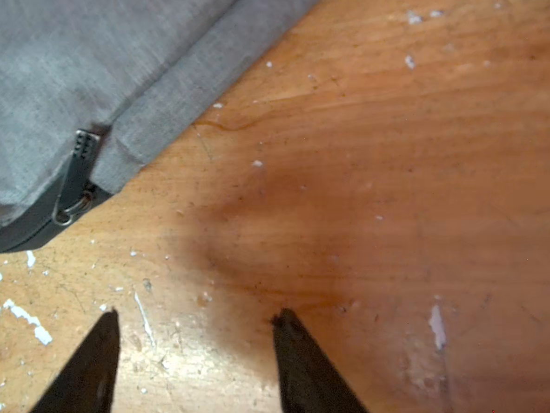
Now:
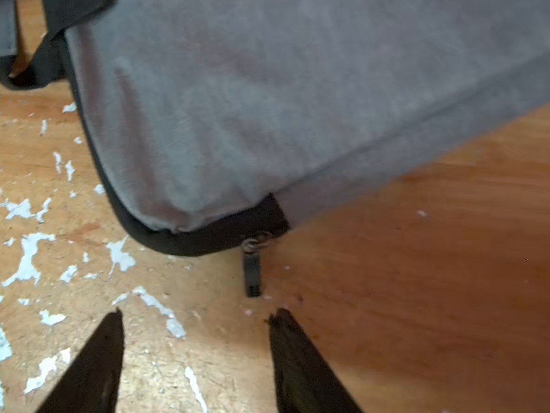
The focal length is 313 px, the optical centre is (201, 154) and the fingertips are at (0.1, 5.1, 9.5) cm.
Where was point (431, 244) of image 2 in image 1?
[271, 197]
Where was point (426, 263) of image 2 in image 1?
[268, 219]
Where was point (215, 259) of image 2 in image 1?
[68, 258]
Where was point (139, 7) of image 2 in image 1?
out of view
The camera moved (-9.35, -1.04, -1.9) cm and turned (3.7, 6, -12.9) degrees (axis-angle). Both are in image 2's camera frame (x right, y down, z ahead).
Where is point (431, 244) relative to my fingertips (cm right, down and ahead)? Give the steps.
Same point in image 1: (271, 197)
Lens distortion: small
Corrected for the turn = (271, 197) rotated by (-3.7, -6, 12.9) degrees = (225, 228)
Parallax in x = 225 - 431 = -206 px
Pixels from centre = 225 - 201 = 24 px
Depth = (focal length * move right - pixels from centre * move ahead) / parallax = (313 * (-9.35) - 24 * (-1.9)) / (-206) = (-2926.55 - (-45.6)) / (-206) = -2880.95 / (-206) = 14.0 cm
Right of the camera: about 10.3 cm
Down from the camera: about 3.8 cm
Offset = (right, down, depth) - fingertips = (10.3, 3.8, 14.0) - (0.1, 5.1, 9.5) = (10.2, -1.3, 4.5) cm
Between the fingers? no
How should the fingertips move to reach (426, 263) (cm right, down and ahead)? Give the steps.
Same point in image 1: (268, 219)
Lens distortion: small
Corrected for the turn = (268, 219) rotated by (-3.7, -6, 12.9) degrees = (217, 249)
Parallax in x = 217 - 426 = -209 px
Pixels from centre = 217 - 201 = 16 px
Depth = (focal length * move right - pixels from centre * move ahead) / parallax = (313 * (-9.35) - 16 * (-1.9)) / (-209) = (-2926.55 - (-30.4)) / (-209) = -2896.15 / (-209) = 13.9 cm
Right of the camera: about 10.0 cm
Down from the camera: about 4.5 cm
Offset = (right, down, depth) - fingertips = (10.0, 4.5, 13.9) - (0.1, 5.1, 9.5) = (9.9, -0.6, 4.4) cm
Between the fingers? no
